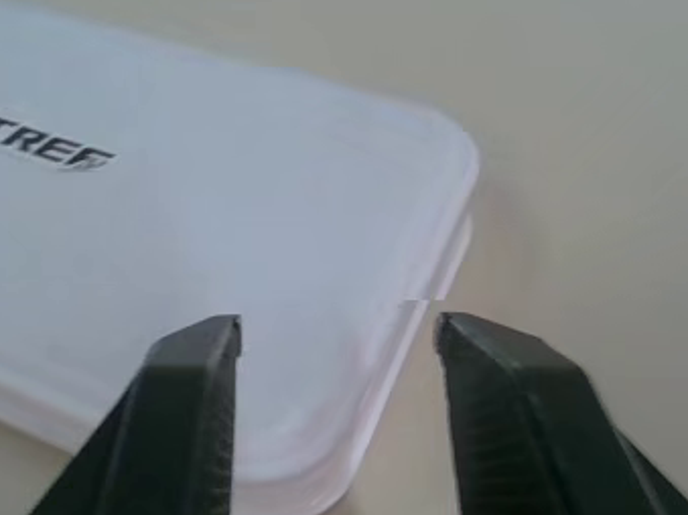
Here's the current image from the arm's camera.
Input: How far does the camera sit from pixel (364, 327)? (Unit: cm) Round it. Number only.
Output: 12
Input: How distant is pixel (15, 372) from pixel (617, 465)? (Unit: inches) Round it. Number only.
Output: 4
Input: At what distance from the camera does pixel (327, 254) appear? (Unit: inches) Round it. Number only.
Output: 5
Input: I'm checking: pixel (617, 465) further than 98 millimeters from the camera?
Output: No
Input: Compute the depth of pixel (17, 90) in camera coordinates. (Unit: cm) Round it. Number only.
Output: 16
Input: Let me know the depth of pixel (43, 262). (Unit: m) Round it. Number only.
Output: 0.13
